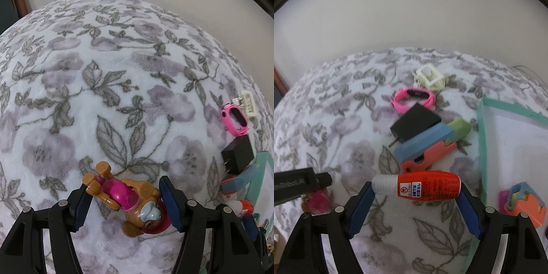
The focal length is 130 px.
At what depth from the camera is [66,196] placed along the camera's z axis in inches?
4.36

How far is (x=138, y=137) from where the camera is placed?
0.458 feet

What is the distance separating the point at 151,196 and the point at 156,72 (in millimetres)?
154

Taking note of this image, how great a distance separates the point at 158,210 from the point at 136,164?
0.06 m

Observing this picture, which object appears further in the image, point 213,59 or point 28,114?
point 213,59

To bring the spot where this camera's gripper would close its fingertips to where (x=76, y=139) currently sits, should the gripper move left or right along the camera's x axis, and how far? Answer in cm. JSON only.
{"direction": "left", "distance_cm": 5.3}

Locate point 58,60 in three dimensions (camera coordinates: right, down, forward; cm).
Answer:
(-11.4, -11.8, 14.2)

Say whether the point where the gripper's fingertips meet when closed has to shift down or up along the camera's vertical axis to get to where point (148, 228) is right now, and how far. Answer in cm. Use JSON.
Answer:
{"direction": "down", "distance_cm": 3.1}

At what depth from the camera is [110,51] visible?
0.16 m

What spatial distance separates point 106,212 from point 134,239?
4.8cm

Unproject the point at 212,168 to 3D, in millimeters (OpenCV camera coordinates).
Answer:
(104, 40, 151)

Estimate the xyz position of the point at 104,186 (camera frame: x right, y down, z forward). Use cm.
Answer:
(-2.4, 3.7, 9.1)

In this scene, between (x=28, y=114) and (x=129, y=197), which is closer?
(x=129, y=197)

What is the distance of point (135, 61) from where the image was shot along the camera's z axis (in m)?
0.16

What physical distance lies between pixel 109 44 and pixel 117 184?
0.652ft

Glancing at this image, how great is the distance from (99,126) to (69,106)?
0.144ft

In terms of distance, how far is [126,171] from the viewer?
13.0 cm

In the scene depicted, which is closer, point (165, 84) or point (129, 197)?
point (129, 197)

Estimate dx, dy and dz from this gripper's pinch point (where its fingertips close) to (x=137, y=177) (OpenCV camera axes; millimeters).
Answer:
(12, -1, 3)

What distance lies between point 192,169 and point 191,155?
0.02m

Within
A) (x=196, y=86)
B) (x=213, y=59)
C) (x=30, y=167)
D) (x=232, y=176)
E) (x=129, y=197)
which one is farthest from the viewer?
(x=213, y=59)

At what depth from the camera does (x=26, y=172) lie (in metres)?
0.10

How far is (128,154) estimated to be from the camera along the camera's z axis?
0.13m

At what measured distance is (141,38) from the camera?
18.0cm

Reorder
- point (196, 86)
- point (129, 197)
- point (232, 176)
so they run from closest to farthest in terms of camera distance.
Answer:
1. point (129, 197)
2. point (232, 176)
3. point (196, 86)

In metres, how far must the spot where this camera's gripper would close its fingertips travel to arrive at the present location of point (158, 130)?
0.07

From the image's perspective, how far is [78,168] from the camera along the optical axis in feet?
0.39
